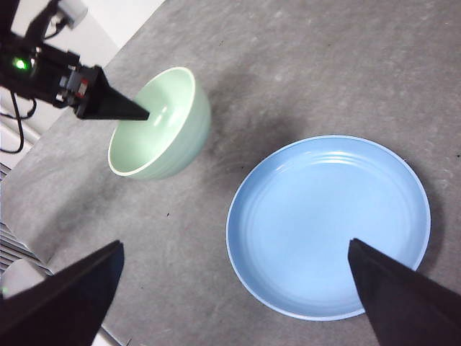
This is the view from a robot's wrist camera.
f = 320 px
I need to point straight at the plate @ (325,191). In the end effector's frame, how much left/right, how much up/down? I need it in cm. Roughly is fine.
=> Right 10 centimetres, down 8 centimetres.
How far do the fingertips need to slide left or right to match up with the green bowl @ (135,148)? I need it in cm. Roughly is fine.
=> Left 13 centimetres.
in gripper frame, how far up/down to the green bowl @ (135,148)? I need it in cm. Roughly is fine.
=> Down 5 centimetres.
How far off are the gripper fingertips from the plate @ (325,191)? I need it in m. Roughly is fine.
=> Around 0.26 metres.
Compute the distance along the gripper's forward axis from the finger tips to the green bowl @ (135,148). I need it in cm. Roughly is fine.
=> Around 29 centimetres.
